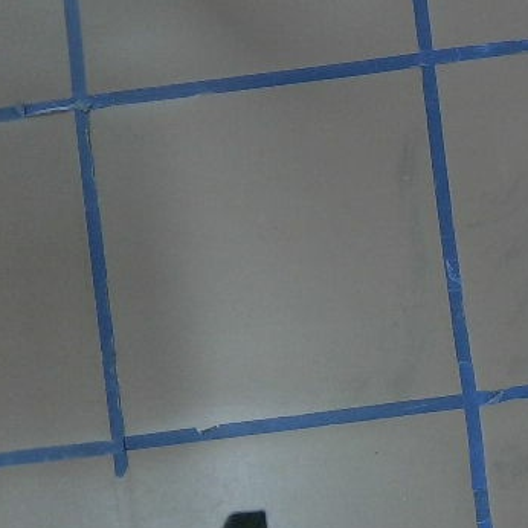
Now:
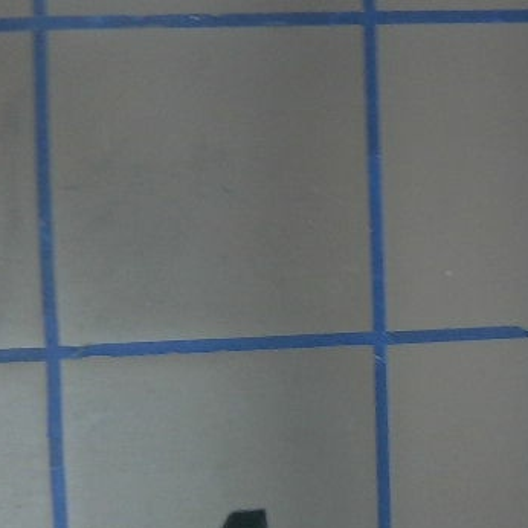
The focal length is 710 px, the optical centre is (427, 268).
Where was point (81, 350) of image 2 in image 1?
[499, 394]
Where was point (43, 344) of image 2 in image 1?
[460, 391]
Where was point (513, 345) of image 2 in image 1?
out of view
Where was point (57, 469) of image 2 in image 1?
[483, 523]
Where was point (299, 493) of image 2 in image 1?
out of view
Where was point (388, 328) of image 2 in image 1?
out of view
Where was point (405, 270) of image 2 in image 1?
out of view
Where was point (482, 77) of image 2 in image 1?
out of view
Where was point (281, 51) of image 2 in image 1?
out of view
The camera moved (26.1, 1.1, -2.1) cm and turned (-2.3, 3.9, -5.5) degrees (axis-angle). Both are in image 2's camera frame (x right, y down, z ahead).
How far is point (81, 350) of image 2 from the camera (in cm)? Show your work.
In image 1: (499, 394)
Lens distortion: small
With the camera's turn undone = (499, 394) rotated by (2.3, -3.9, 5.5) degrees = (439, 368)
Shift in x = 439 - 81 = 358 px
Pixels from centre = 439 - 427 = 12 px
Depth = (focal length * move right - pixels from centre * move ahead) / shift = (710 * 26.1 - 12 * (-2.1)) / 358 = (18531 - (-25.2)) / 358 = 18556.2 / 358 = 51.8 cm
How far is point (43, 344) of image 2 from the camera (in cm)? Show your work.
In image 1: (460, 391)
Lens distortion: small
With the camera's turn undone = (460, 391) rotated by (2.3, -3.9, 5.5) degrees = (401, 362)
Shift in x = 401 - 43 = 358 px
Pixels from centre = 401 - 427 = -26 px
Depth = (focal length * move right - pixels from centre * move ahead) / shift = (710 * 26.1 - (-26) * (-2.1)) / 358 = (18531 - 54.6) / 358 = 18476.4 / 358 = 51.6 cm
